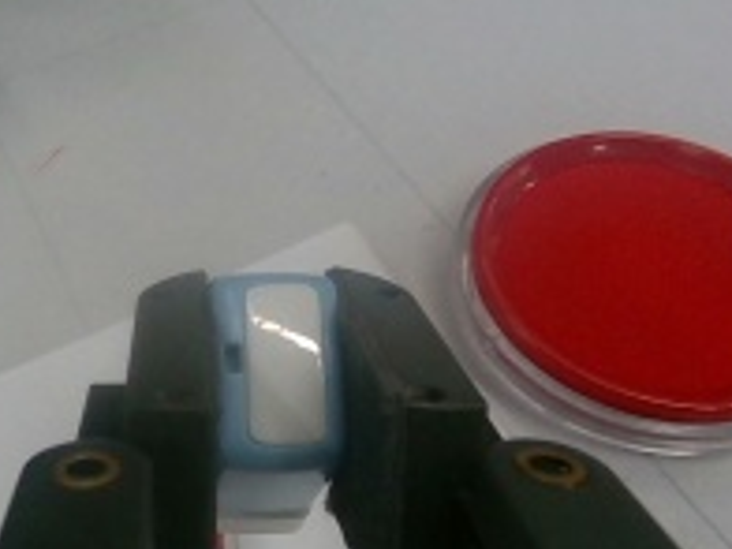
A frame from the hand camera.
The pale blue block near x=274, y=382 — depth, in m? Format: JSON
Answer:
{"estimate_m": 0.090}
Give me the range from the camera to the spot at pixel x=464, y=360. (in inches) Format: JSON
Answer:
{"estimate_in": 7.5}
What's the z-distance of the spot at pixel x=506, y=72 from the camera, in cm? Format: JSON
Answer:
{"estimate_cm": 24.7}
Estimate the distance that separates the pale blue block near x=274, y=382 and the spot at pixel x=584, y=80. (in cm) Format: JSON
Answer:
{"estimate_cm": 18.3}
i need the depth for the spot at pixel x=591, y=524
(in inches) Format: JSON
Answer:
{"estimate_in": 2.7}
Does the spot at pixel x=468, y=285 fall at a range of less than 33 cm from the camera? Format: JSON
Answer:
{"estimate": true}
